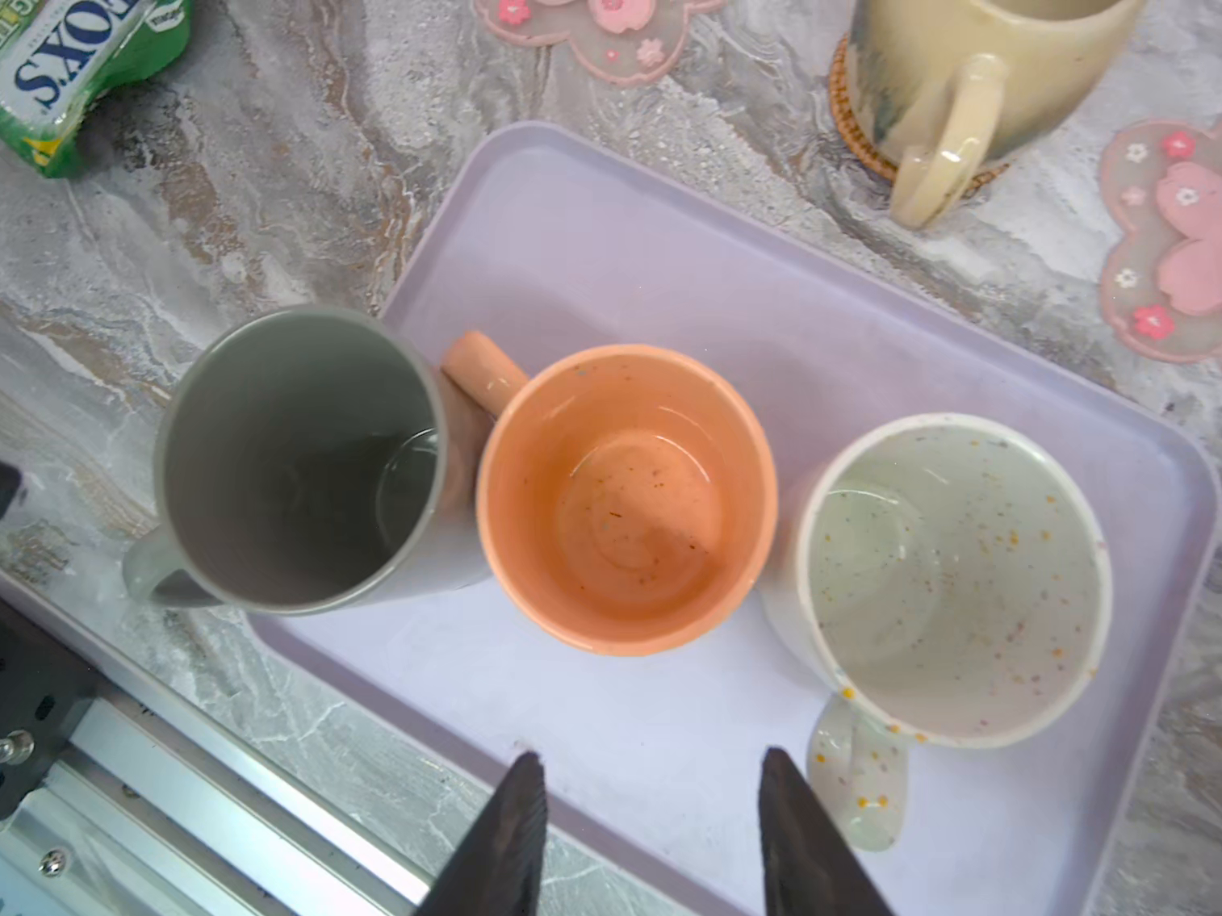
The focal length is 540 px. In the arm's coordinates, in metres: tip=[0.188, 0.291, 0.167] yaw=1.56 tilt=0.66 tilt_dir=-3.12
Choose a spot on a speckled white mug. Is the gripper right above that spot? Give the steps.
Speckled white mug: pixel (951, 579)
Spot straight below the gripper: (658, 668)
Error right in the picture: about 0.126 m
Error up in the picture: about 0.036 m
Picture right, in the arm's axes = (cos(yaw), sin(yaw)) = (cos(1.56), sin(1.56)) = (0.011, 1.000)
Picture up, in the arm's axes = (-sin(yaw), cos(yaw)) = (-1.000, 0.011)
Move = error right * picture right + error up * picture up = 0.126 * (0.011, 1.000) + 0.036 * (-1.000, 0.011) = (-0.035, 0.126) m
New position = tip + move = (0.188, 0.291) + (-0.035, 0.126) = (0.153, 0.417) m
Distance to move = sqrt((-0.035)^2 + 0.126^2) = 0.131 m
Lined up (within 0.02 m)? 0.131 >= 0.02, so no
